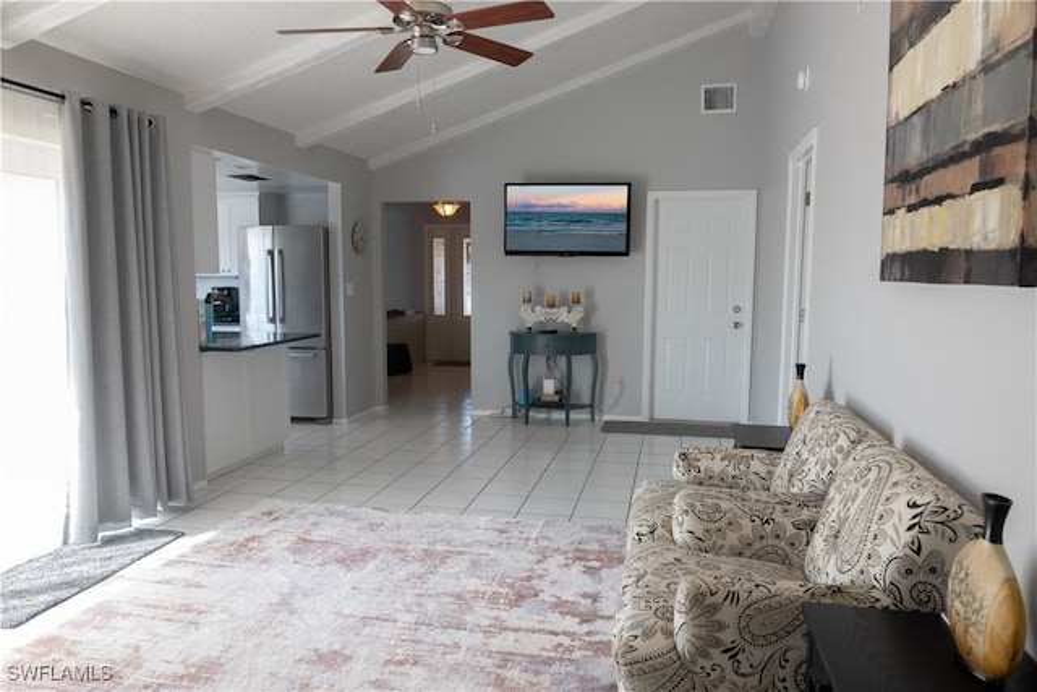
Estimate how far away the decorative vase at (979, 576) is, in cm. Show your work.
Edges: (982, 494), (1005, 679)
Actual size ≈ 32.8 cm
Apparent size = √((1005 − 982)² + (679 − 494)²) = 186 px
Focal length ≈ 720 px
Depth = focal length × actual size ÷ apparent size = 720 × 32.8 ÷ 186 = 127.0 cm
